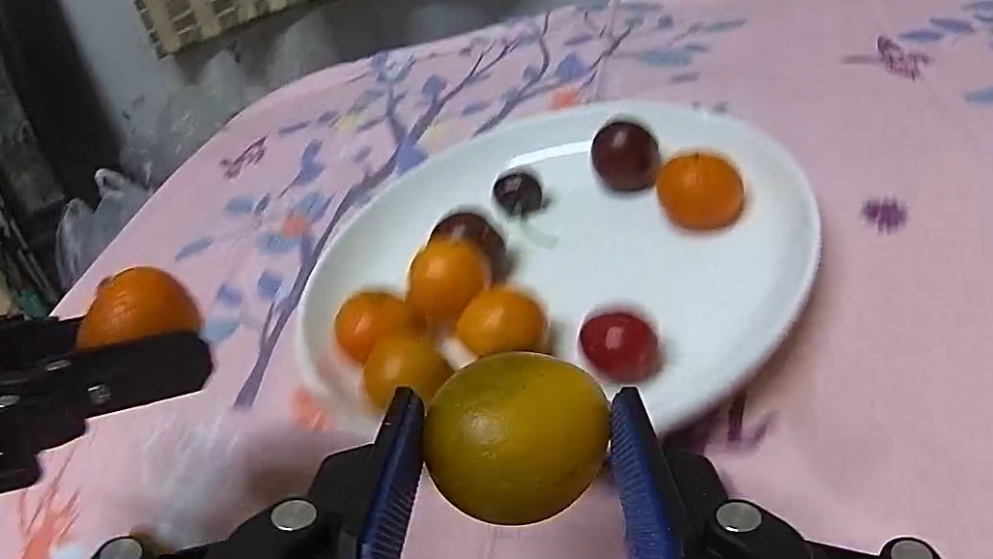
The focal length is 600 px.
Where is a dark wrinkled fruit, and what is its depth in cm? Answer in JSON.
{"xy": [624, 151], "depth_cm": 31.6}
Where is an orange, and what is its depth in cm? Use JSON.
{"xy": [136, 304], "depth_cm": 15.6}
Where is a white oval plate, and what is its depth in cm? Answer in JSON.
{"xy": [726, 295], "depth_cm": 24.9}
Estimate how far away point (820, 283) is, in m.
0.240
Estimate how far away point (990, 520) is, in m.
0.132
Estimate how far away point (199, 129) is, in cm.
113.1
